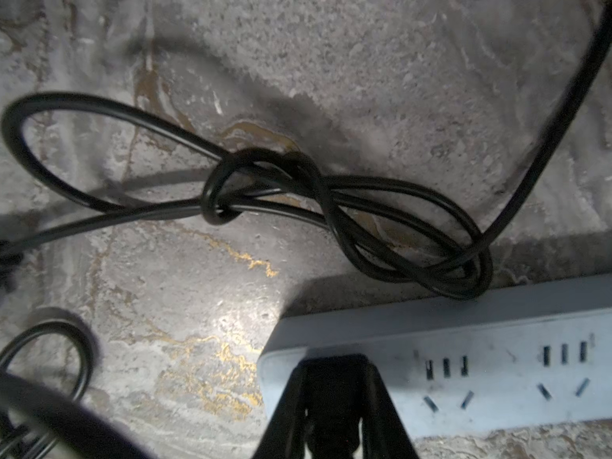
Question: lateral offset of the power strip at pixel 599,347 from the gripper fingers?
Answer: right by 0.086 m

